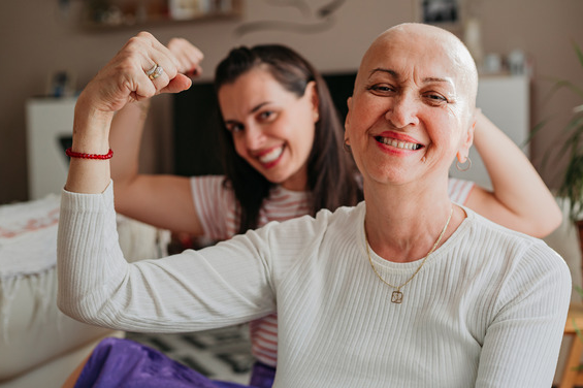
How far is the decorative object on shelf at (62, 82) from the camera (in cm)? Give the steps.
Edges: (46, 84), (75, 84)
Physical size: about 23.2 cm
Size in pixels = 75 - 46 = 29 px
Focal length: about 710 px
Distance = focal length * physical size / size in pixels = 710 * 23.2 / 29 = 568.0 cm
